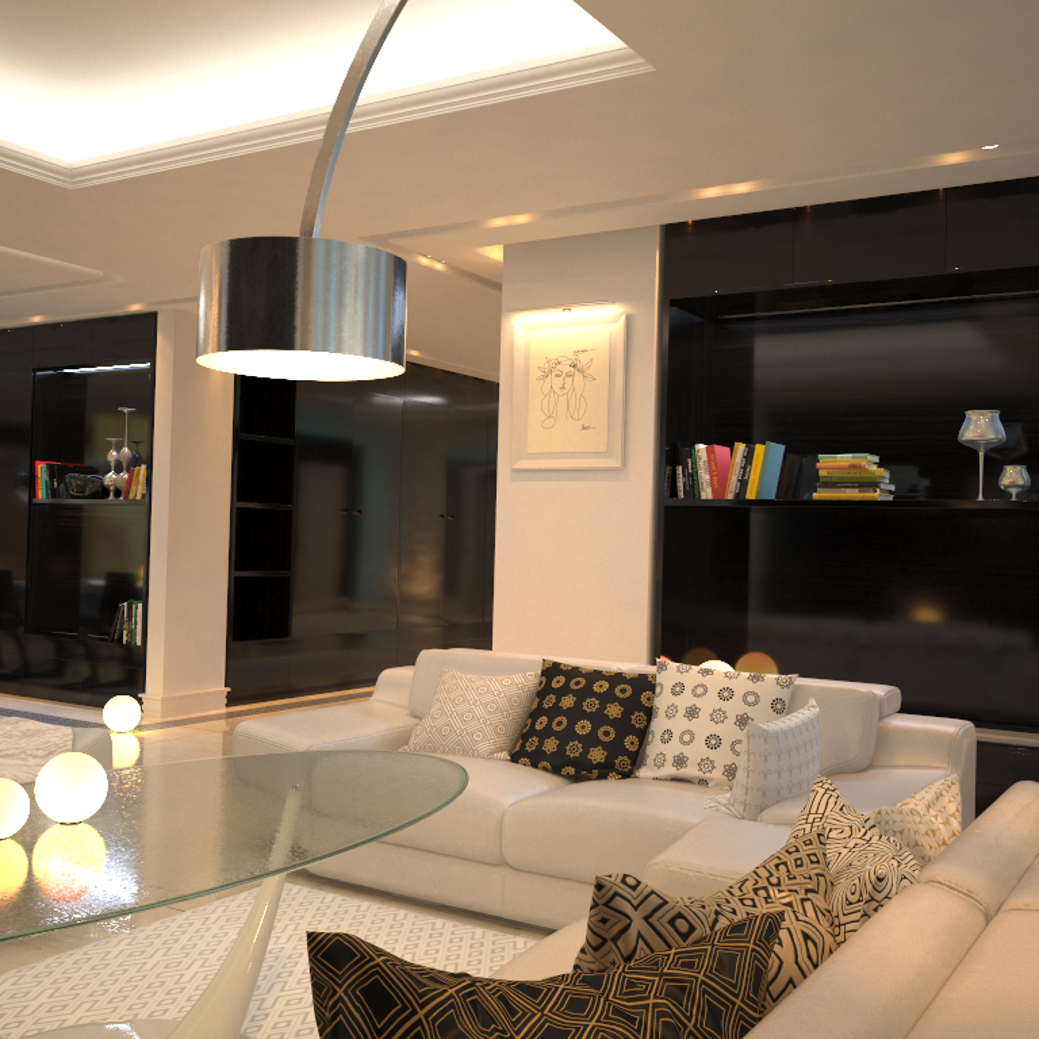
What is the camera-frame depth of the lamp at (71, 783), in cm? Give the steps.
Opposite edges: (34, 787), (108, 787)
Real size across the line of sight ≈ 15.3 cm
Size in pixels = 108 - 34 = 74 px
Focal length ≈ 1200 px
Distance from the camera = focal length × real size / size in pixels = 1200 × 15.3 / 74 = 248.1 cm
